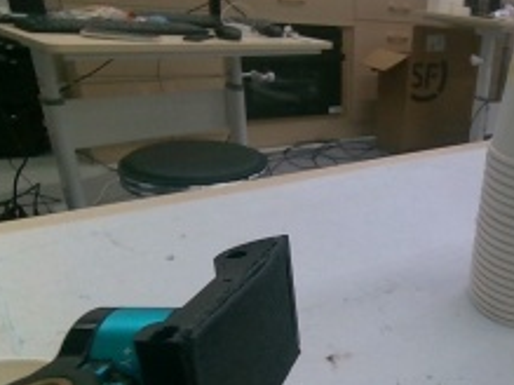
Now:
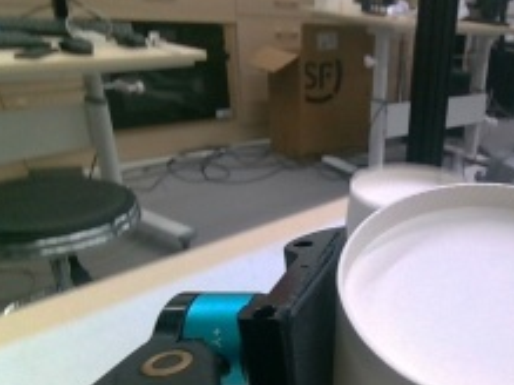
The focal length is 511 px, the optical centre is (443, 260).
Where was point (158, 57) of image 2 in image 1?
[292, 44]
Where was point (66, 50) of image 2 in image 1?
[220, 36]
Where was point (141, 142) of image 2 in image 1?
[263, 132]
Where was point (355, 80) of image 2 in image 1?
[458, 81]
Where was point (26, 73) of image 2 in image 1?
[189, 53]
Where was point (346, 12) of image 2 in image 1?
[456, 14]
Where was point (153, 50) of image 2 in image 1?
[288, 39]
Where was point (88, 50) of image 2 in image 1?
[237, 36]
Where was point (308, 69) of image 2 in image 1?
[416, 69]
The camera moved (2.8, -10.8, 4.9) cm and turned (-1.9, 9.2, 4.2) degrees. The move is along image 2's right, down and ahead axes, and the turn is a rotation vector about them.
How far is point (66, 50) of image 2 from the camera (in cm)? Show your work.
Same point in image 1: (220, 36)
Lens distortion: small
Without the rotation = (220, 36) rotated by (1.9, -9.2, -4.2) degrees = (90, 15)
Parallax in y = 15 - 50 = -35 px
Pixels from centre = 15 - 260 = -245 px
Depth = (focal length × move down - pixels from centre × move ahead) / parallax = (511 × (-10.8) - (-245) × 4.9) / (-35) = (-5518.8 - (-1200.5)) / (-35) = -4318.3 / (-35) = 123.4 cm
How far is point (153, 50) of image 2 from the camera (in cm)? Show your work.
Same point in image 1: (288, 39)
Lens distortion: small
Without the rotation = (288, 39) rotated by (1.9, -9.2, -4.2) degrees = (171, 19)
Parallax in y = 19 - 50 = -31 px
Pixels from centre = 19 - 260 = -241 px
Depth = (focal length × move down - pixels from centre × move ahead) / parallax = (511 × (-10.8) - (-241) × 4.9) / (-31) = (-5518.8 - (-1180.9)) / (-31) = -4337.9 / (-31) = 139.9 cm
